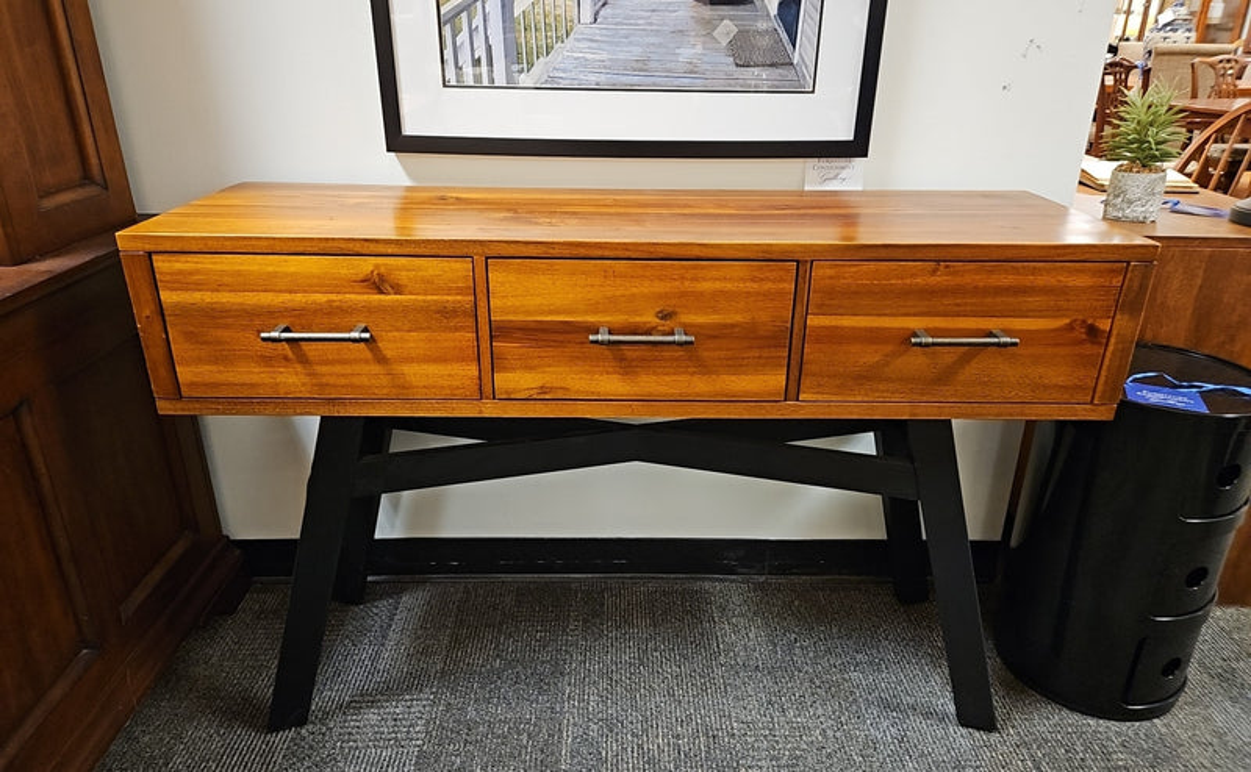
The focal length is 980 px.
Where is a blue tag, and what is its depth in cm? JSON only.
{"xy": [1165, 397], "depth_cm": 147.9}
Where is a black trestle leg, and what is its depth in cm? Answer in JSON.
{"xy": [951, 571], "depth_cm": 153.0}
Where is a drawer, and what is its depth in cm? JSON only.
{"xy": [321, 302], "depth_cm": 129.9}
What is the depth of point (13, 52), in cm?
137.6
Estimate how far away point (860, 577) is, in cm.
198.8
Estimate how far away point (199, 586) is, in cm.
180.0
